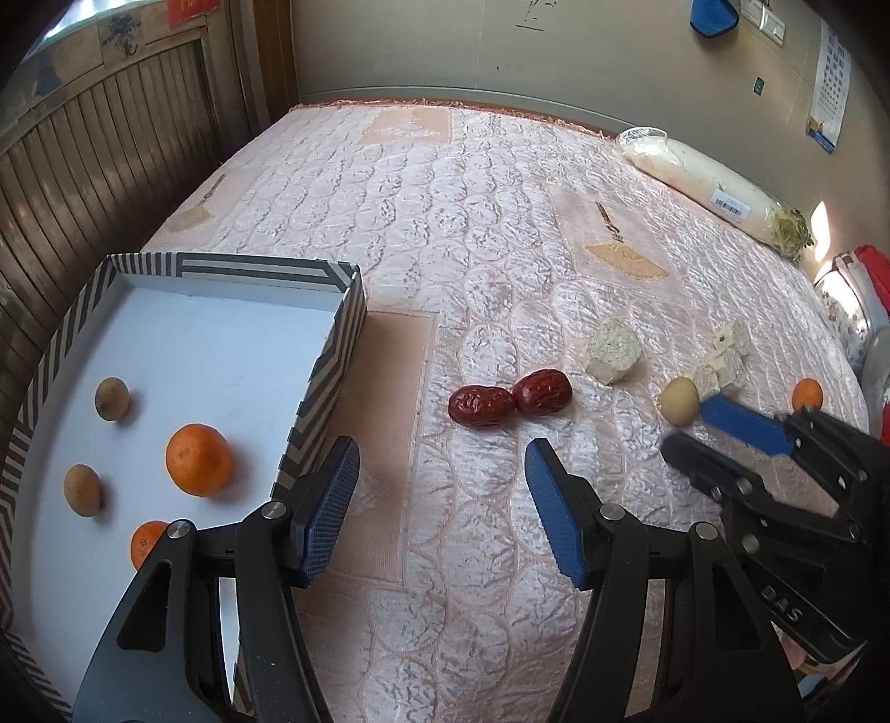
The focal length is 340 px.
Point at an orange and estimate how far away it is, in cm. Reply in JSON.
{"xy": [199, 455], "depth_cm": 11.0}
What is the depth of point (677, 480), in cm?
14.0
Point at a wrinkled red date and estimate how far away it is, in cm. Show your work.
Pixel: (542, 392)
Edge pixels: (536, 371), (548, 413)
Size in the image = sqrt((548 - 536)**2 + (413 - 371)**2) = 44 px
Real size ~ 2.0 cm
Distance = focal length * real size / size in the image = 340 * 2.0 / 44 = 15.5 cm
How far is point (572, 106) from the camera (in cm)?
51.9
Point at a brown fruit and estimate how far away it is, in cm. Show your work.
Pixel: (477, 405)
Edge pixels: (448, 406), (514, 406)
Size in the image = 514 - 448 = 66 px
Real size ~ 2.9 cm
Distance = focal length * real size / size in the image = 340 * 2.9 / 66 = 14.9 cm
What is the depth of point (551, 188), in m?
0.277
